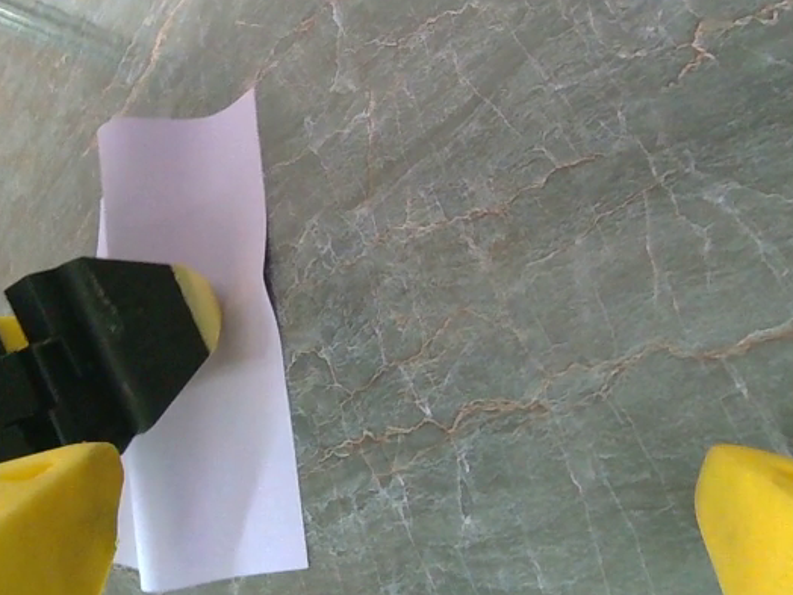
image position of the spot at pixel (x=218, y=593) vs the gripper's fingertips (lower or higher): Lower.
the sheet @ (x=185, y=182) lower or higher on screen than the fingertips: Higher.
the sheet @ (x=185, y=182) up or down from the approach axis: Down.
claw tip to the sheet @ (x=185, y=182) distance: 22.8 centimeters.
